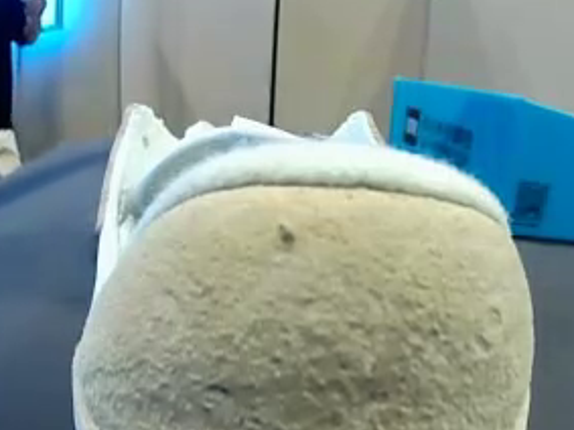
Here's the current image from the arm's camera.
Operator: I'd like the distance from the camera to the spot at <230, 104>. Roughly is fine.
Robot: 1.7 m
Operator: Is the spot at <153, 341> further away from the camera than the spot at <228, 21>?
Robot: nope
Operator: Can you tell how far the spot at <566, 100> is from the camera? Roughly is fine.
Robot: 1.7 m
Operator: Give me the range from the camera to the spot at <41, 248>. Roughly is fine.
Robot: 0.3 m
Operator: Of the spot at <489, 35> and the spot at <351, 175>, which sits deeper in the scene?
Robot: the spot at <489, 35>
